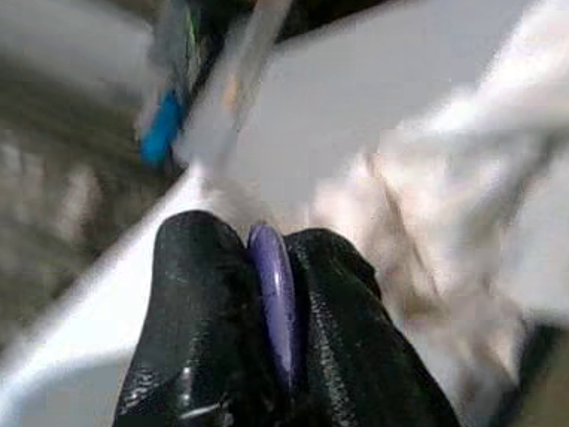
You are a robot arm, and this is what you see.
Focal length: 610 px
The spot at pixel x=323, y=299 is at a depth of 0.07 m.
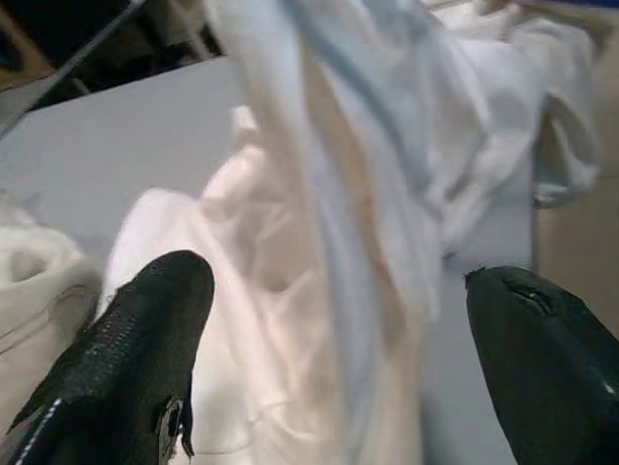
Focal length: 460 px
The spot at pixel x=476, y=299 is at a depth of 0.10 m.
